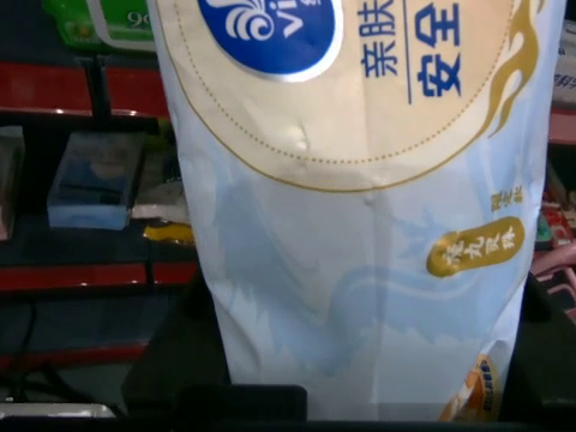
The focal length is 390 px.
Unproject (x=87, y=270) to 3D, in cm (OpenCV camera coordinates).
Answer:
(-33.5, 9.1, 69.2)

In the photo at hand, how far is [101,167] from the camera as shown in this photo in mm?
721

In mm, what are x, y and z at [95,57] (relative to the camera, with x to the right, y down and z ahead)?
(-162, -134, 348)

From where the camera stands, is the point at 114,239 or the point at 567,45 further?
the point at 114,239

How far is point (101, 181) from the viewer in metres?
0.708

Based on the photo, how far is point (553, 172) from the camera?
97.0 cm

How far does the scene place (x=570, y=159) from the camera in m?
1.001

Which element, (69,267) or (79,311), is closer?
(69,267)

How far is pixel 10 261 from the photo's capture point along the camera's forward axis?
2.197ft

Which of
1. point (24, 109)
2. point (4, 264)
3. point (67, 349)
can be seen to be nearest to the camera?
point (24, 109)

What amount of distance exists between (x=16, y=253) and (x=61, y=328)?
0.414 meters

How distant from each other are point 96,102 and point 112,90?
0.019 meters

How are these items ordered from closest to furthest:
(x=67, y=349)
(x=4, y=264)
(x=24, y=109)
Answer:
(x=24, y=109) → (x=4, y=264) → (x=67, y=349)

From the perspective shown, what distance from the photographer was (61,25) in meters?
0.323

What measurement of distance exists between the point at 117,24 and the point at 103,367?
970mm

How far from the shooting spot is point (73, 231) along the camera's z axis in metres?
0.700

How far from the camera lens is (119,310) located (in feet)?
3.440

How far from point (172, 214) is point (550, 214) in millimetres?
825

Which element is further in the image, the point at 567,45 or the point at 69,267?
the point at 69,267

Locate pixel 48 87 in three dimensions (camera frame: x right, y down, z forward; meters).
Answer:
(-0.199, -0.108, 0.349)

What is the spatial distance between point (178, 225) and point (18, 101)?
39.3 centimetres

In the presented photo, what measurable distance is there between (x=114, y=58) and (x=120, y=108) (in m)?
0.041

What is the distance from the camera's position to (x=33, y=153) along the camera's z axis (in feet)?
2.460
